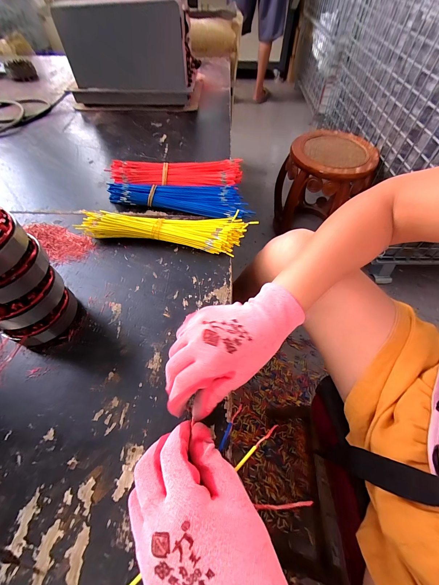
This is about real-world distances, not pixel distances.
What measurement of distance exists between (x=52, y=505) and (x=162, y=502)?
151 mm

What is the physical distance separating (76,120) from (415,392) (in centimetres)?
96.5

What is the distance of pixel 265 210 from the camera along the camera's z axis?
1.316 metres

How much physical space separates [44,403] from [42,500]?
91mm

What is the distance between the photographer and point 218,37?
948 millimetres

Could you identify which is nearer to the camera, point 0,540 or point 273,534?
point 0,540

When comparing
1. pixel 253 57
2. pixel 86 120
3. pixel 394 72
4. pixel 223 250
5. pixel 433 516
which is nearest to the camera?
pixel 433 516

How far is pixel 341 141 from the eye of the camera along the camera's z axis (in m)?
0.968

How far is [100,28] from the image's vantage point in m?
0.587

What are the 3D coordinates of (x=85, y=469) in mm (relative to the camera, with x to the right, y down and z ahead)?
(-135, 179, 250)

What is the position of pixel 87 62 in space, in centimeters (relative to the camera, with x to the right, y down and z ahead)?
(-33.6, -58.8, 63.5)

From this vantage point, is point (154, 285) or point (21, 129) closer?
point (154, 285)

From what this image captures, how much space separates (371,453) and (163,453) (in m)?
0.275

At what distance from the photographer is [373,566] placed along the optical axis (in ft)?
0.977

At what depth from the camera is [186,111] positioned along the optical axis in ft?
2.272

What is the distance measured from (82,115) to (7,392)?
758mm

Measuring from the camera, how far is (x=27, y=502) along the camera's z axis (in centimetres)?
23.6

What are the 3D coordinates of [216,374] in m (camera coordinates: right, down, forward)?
(-0.003, 0.069, 0.210)

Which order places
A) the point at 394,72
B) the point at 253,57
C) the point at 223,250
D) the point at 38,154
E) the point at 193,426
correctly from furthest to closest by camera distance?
the point at 253,57 > the point at 394,72 > the point at 38,154 > the point at 223,250 > the point at 193,426

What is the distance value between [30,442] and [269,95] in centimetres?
269.1

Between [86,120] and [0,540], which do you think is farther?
[86,120]

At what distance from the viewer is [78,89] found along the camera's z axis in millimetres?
672

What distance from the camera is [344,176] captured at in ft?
2.846
